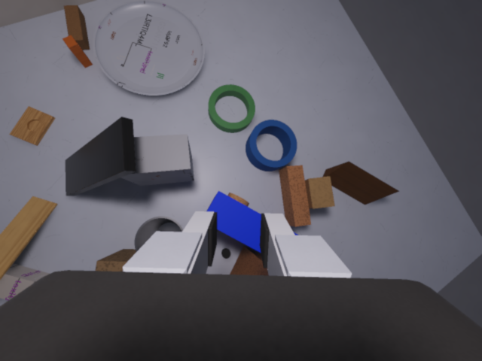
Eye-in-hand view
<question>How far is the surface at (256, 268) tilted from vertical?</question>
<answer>0 degrees</answer>
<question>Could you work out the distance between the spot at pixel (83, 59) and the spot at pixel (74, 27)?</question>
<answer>7 cm</answer>
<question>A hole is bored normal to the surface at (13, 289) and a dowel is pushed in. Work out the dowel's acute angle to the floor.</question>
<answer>90 degrees</answer>
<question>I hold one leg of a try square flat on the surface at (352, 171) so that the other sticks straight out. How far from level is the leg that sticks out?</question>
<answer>19 degrees</answer>
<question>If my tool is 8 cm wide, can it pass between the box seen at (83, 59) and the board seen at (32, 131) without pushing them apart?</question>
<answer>Yes</answer>
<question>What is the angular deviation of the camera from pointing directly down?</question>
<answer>13 degrees</answer>
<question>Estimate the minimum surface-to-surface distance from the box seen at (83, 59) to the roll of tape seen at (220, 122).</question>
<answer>26 cm</answer>
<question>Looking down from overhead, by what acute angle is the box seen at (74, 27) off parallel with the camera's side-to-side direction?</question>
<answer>77 degrees</answer>
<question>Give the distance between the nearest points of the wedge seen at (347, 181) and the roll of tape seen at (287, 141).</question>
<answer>10 cm</answer>
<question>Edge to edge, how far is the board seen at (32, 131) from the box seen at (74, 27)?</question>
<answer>15 cm</answer>
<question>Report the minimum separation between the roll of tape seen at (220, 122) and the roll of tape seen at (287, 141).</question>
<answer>2 cm</answer>
